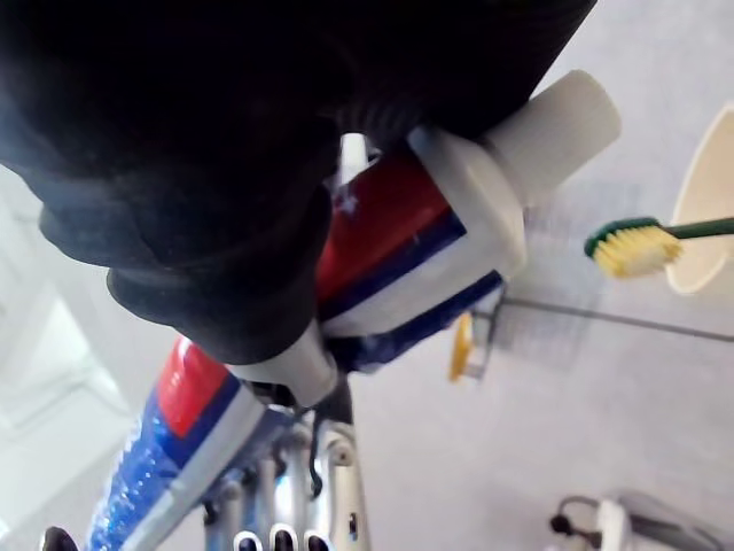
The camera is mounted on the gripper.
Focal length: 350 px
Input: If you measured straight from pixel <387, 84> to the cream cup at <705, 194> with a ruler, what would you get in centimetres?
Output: Roughly 32.7 centimeters.
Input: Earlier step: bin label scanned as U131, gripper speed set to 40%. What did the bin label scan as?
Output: The bin label scanned as U131.
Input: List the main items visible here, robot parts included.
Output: toothpaste tube, toothbrush, cup, robotic hand
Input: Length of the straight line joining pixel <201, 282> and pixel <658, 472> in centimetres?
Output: Roughly 77.9 centimeters.
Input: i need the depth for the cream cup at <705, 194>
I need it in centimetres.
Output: Roughly 25.8 centimeters.
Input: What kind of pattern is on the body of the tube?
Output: It has bands of red, dark blue and white running along it.
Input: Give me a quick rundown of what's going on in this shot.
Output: A robotic hand with dark coverings and silvery metal parts is up close, with a red, white and blue toothpaste tube held against it. Off to the right, a green-handled toothbrush with yellowish bristles sits by a cream cup. The background is a pale, blurry surface with a thin dark line across it.
